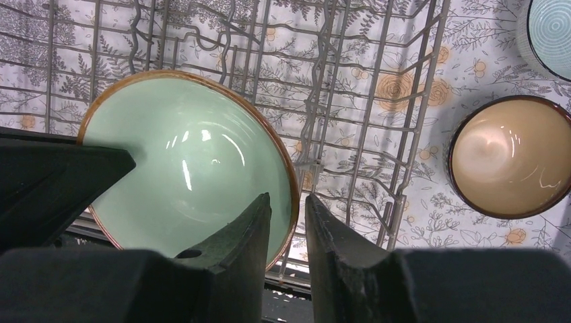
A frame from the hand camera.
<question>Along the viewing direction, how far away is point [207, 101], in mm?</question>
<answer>139</answer>
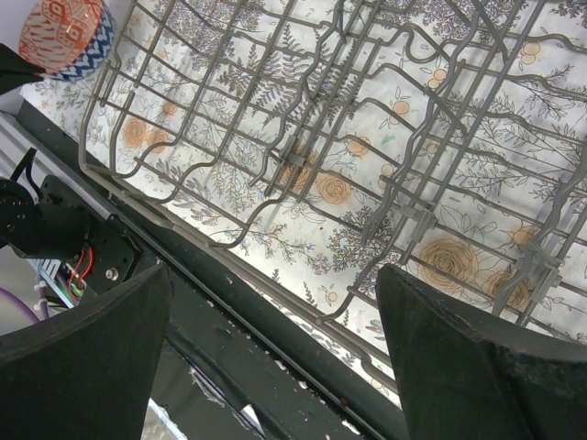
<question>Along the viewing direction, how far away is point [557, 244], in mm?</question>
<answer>265</answer>
